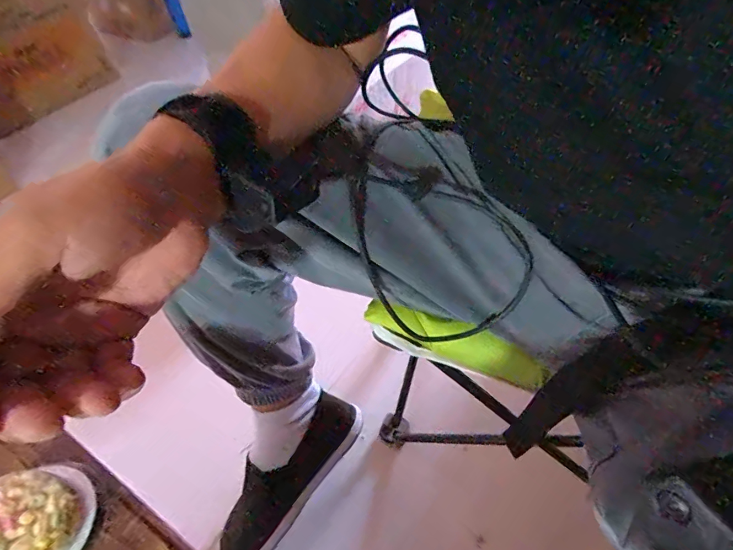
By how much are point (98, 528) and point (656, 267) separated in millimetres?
389

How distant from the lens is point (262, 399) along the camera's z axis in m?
0.534

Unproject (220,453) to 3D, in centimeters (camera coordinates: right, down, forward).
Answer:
(-21.8, 26.7, 67.0)

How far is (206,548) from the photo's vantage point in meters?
0.616

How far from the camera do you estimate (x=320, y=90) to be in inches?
13.50

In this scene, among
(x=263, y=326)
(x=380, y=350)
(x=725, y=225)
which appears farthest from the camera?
(x=380, y=350)

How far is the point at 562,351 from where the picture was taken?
0.352 metres

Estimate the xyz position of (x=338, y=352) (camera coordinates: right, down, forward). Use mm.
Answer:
(-44, 127, 728)

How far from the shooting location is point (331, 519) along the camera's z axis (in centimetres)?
63.6

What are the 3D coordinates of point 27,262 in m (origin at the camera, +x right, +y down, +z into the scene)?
(-0.126, -0.005, 0.170)

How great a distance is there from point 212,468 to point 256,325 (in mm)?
336

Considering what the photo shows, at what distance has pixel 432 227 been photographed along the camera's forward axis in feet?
1.187

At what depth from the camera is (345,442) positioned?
0.600m

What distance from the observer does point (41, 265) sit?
173 millimetres

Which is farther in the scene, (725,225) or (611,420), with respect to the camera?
(611,420)

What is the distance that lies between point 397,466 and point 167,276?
0.542m

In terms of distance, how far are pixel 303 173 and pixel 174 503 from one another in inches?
20.84

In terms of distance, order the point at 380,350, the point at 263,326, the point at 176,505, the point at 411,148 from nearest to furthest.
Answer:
the point at 411,148 → the point at 263,326 → the point at 176,505 → the point at 380,350

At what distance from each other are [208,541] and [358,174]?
56.6 centimetres

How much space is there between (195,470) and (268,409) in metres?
0.202

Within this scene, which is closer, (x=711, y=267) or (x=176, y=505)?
(x=711, y=267)

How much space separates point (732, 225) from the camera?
27.1 cm

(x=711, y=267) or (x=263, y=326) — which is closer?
(x=711, y=267)
